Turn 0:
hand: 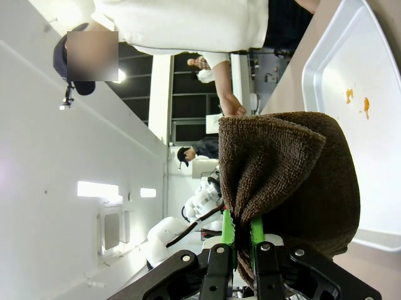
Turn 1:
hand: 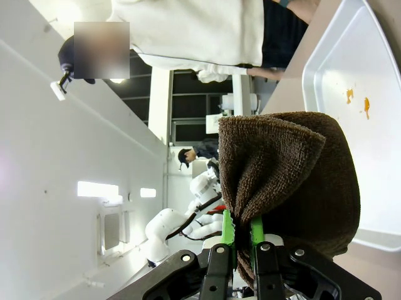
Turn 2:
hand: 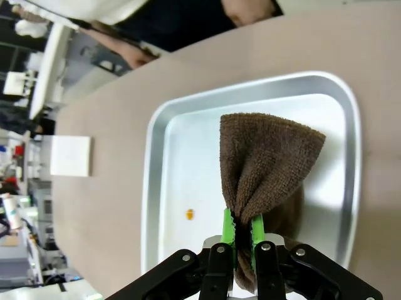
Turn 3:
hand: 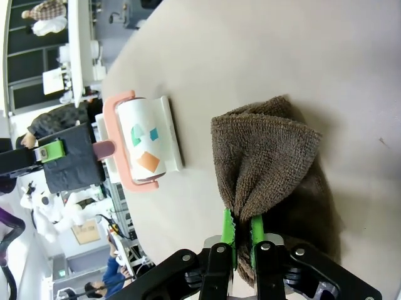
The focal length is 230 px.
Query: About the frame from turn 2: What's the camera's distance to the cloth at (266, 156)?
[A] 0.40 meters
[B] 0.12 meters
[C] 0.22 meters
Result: B
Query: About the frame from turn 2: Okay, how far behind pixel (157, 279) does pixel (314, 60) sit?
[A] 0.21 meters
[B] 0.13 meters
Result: B
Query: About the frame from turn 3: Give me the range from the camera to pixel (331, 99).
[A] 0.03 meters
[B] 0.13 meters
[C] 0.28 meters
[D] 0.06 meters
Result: B
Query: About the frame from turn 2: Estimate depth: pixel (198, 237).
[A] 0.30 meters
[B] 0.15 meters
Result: A
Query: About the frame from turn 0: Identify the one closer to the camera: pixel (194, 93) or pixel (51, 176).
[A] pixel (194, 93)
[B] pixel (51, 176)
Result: B
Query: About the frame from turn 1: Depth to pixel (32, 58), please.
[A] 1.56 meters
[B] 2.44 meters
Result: A
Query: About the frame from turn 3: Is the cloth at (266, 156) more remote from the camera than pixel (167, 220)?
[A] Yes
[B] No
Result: B
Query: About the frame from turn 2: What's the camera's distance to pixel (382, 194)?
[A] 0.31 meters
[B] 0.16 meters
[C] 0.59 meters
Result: B
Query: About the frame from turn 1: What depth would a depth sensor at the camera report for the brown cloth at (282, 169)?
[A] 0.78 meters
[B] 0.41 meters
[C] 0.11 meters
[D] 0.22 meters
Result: C
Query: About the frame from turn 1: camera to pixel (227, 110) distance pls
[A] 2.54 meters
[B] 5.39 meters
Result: B
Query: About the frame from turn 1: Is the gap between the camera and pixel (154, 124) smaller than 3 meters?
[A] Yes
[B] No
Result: B
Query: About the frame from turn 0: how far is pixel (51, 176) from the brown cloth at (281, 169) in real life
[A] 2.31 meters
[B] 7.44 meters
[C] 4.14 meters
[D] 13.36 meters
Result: A
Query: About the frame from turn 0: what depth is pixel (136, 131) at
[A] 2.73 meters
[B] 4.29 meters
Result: B
